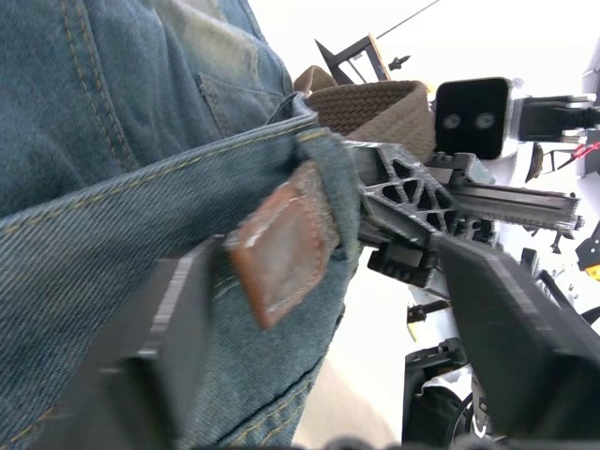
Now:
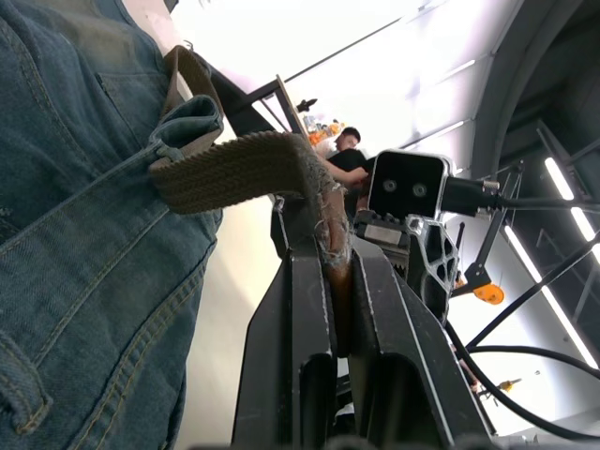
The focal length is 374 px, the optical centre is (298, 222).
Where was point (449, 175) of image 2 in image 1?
moved
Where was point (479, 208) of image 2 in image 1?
moved
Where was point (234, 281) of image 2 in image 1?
hidden
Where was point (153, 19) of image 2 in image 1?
out of view
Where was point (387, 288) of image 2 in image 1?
on the gripper
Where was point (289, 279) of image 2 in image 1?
on the gripper
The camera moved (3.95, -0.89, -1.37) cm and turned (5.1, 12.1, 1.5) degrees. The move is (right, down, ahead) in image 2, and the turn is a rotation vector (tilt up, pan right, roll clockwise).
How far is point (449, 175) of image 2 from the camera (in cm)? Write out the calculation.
In image 1: it moved, so can't triangulate
Depth ≈ 22.2 cm
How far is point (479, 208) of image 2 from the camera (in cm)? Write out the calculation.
In image 1: it moved, so can't triangulate
Depth ≈ 21.0 cm
